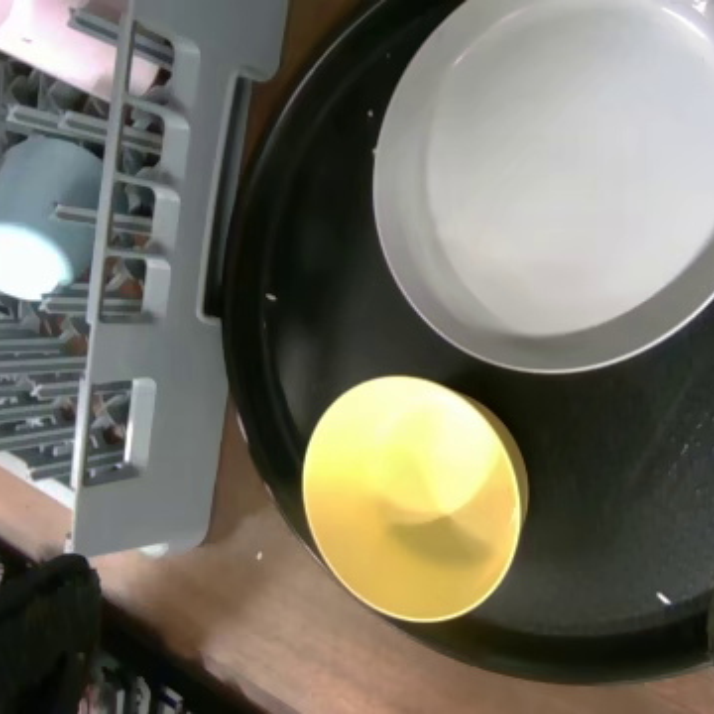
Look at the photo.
my fingertips and the yellow bowl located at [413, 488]: how far apart (inches)? Answer in JSON.
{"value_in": 11}
